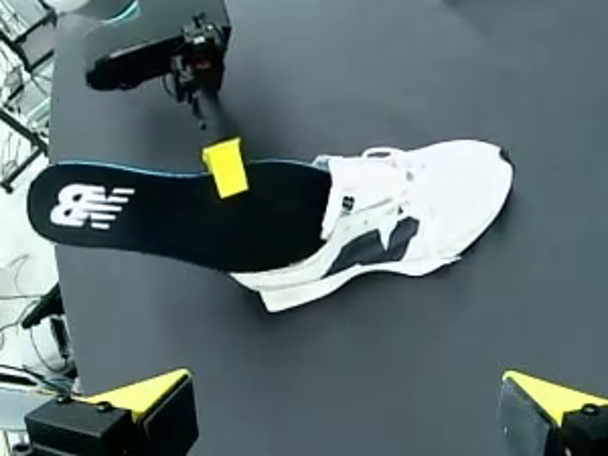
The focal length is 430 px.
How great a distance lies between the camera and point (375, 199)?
355 mm

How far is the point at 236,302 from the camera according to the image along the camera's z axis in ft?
1.484

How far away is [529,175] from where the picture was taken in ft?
1.346

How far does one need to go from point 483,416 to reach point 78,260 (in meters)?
0.539

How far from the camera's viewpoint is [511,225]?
398mm

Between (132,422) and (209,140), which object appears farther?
(209,140)

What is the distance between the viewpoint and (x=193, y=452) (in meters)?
0.404

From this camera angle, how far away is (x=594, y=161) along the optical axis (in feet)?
1.289

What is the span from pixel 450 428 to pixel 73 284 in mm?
503

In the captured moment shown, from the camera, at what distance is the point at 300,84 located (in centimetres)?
53.9

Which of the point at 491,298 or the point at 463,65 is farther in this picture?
the point at 463,65

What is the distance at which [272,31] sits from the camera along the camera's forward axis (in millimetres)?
595

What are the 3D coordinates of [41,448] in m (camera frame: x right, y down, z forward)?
(-0.055, 0.045, 0.067)

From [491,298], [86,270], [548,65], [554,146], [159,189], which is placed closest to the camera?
[159,189]

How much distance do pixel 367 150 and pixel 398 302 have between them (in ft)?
0.577

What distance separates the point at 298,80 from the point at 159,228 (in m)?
0.323

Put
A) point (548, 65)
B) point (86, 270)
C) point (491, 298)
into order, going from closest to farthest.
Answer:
point (491, 298)
point (548, 65)
point (86, 270)

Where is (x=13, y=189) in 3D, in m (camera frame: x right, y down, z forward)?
(-1.559, -0.197, 1.878)

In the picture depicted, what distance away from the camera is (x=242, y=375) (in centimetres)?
42.1

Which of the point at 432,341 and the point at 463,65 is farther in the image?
the point at 463,65

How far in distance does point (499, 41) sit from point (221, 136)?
41.0 centimetres

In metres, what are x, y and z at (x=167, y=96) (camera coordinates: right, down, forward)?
(-0.212, -0.198, 0.604)

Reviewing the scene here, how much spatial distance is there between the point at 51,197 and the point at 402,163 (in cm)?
29.5
